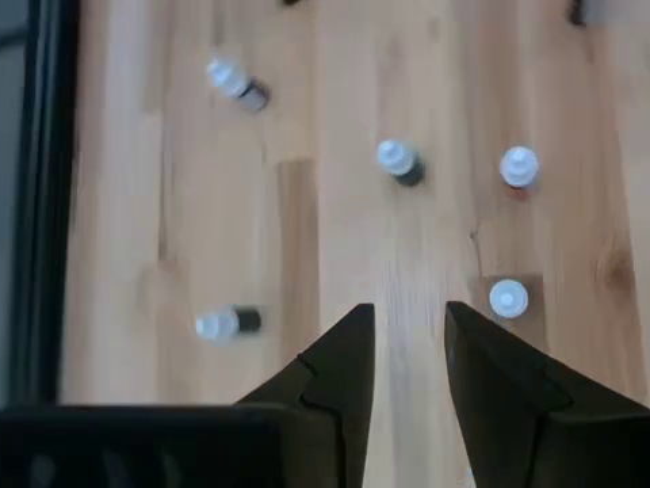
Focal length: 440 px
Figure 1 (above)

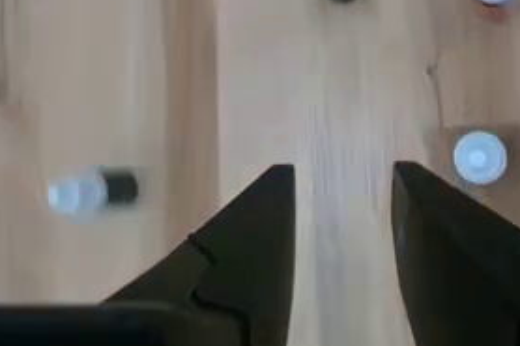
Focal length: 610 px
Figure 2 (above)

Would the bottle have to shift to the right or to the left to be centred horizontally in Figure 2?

left

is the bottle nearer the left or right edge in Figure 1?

right

